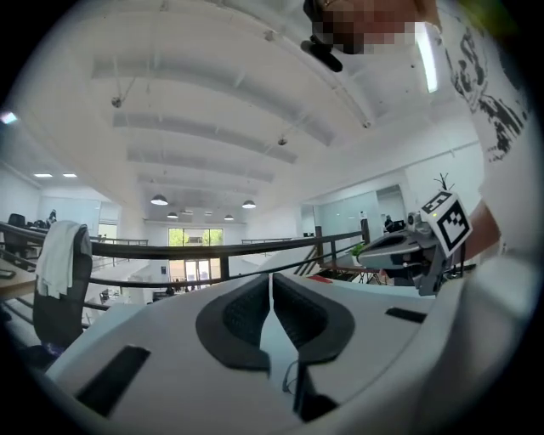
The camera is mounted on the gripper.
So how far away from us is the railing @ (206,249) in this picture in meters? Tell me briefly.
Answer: Maybe 0.76 m.
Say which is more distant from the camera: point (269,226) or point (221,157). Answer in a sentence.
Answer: Point (269,226) is further away.
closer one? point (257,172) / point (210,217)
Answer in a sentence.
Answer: Point (257,172) is closest.
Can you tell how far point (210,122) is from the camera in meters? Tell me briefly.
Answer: Approximately 2.66 m.
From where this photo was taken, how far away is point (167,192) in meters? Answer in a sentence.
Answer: Its depth is about 4.61 m.
